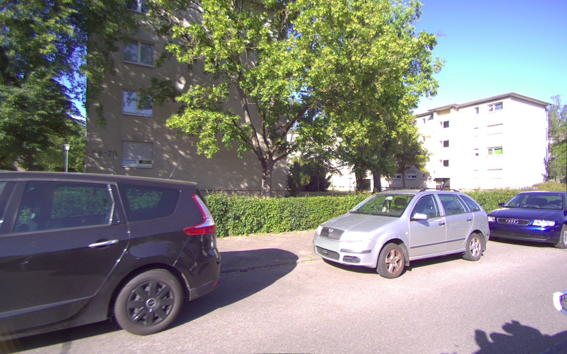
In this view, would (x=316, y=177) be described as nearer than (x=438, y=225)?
No

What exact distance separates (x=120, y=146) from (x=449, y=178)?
39581mm

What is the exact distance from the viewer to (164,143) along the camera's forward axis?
1683cm

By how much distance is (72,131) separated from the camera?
10.4m

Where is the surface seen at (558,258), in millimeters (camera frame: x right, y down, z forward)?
(5599, 1568, 5966)

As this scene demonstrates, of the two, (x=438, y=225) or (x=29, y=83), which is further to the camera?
(x=29, y=83)

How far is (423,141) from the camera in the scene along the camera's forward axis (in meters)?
44.6

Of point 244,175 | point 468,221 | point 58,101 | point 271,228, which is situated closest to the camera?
point 468,221

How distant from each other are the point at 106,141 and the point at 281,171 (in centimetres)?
1065

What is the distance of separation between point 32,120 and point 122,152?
6915mm

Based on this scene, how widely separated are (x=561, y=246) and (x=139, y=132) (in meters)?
18.0

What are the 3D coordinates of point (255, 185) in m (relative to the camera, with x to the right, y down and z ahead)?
(-2.01, 0.39, 19.44)

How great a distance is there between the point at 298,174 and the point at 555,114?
51.3 meters

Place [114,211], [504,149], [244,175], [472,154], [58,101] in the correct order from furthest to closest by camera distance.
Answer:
[472,154] → [504,149] → [244,175] → [58,101] → [114,211]

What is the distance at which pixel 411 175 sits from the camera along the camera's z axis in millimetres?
46799

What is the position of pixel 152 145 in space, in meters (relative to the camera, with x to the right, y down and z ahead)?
(-7.57, -1.82, 16.56)

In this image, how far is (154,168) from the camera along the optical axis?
54.3ft

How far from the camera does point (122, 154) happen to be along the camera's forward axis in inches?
629

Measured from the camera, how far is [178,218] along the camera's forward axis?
3236 mm

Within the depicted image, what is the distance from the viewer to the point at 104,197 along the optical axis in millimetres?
2938

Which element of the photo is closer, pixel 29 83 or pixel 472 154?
pixel 29 83

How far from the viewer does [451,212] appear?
591 cm

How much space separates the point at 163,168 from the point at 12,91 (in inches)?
336
